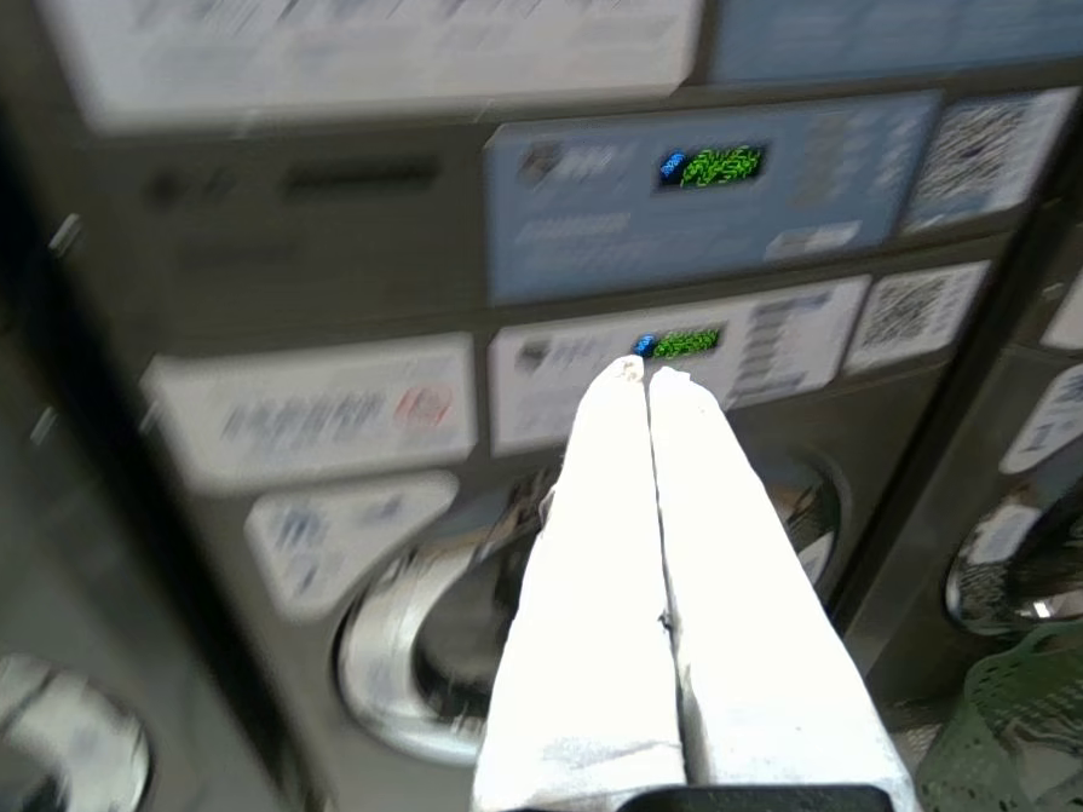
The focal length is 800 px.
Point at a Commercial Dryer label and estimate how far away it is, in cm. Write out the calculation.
Location: (349, 409)
Endpoints: (162, 428), (473, 402)
Size in pixels = √((473 − 162)² + (428 − 402)²) = 312 px
True size ≈ 19.9 cm
Depth = focal length × true size ÷ size in pixels = 800 × 19.9 ÷ 312 = 51.0 cm
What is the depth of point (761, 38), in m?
0.417
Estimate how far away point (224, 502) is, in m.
0.558
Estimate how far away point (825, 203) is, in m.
0.514
